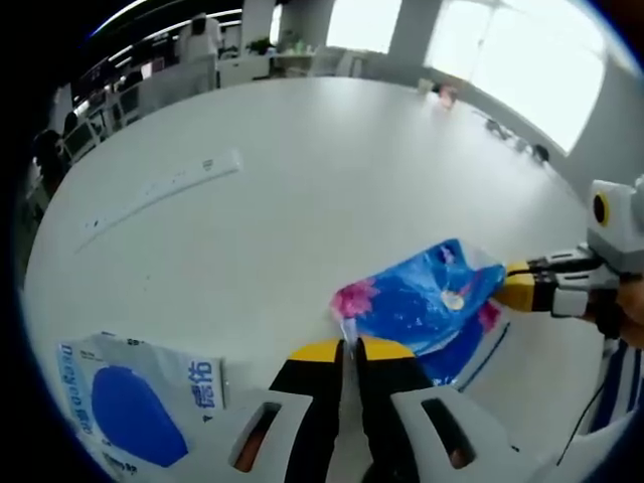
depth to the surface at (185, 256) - 5.7 inches
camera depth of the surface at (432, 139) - 14.4 inches
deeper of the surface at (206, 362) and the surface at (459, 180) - the surface at (459, 180)
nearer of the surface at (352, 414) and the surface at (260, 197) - the surface at (352, 414)
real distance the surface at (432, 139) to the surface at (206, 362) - 18.6 inches
